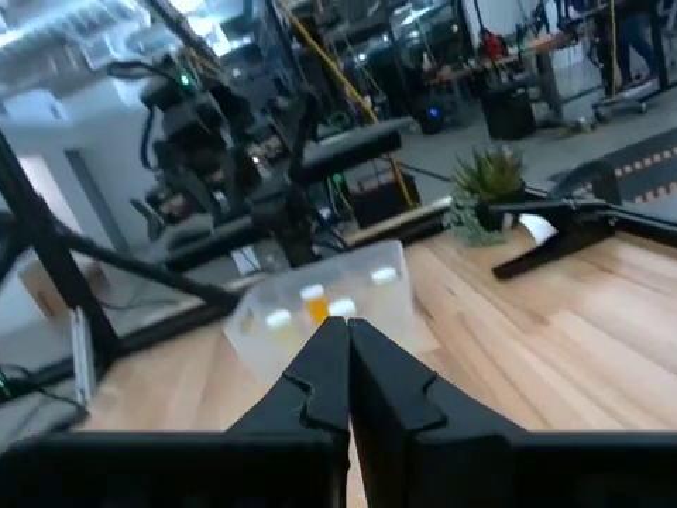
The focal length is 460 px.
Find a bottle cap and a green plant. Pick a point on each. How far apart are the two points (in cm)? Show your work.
Bottle cap: at (384, 275), depth ≈ 49.0 cm
Green plant: at (487, 178), depth ≈ 62.2 cm
Gap in the image plane ≈ 20.7 cm
Depth gap = 62.2 - 49.0 = 13.2 cm
Total distance = √(gap in the image plane² + depth gap²) = √(20.7² + 13.2²) = 24.6 cm
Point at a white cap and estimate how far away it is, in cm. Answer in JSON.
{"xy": [312, 291], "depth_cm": 53.6}
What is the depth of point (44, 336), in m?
3.698
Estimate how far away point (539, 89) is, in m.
4.585
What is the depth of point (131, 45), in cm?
423.8
